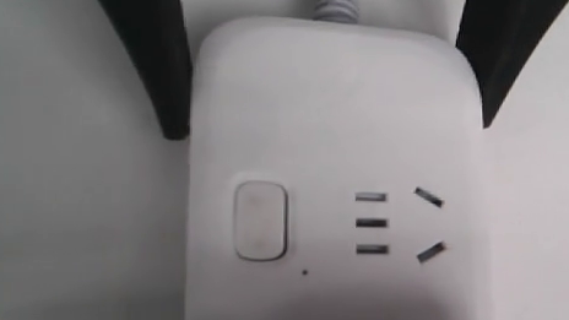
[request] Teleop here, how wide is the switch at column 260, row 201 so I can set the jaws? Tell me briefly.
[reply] For the switch at column 260, row 201, the width is 1.1 centimetres.
